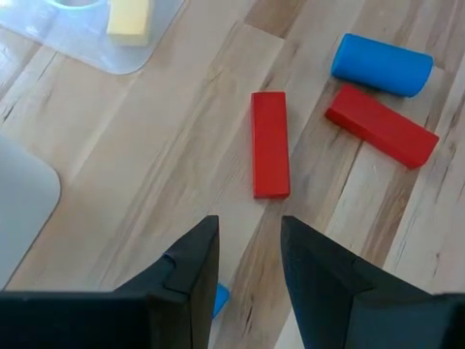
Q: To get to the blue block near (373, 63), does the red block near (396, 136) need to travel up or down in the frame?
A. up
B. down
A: A
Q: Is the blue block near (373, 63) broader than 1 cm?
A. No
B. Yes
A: B
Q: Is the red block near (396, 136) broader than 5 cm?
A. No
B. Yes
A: A
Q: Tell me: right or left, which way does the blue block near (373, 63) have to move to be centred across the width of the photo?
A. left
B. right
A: A
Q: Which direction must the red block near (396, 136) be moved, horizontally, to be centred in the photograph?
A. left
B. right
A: A
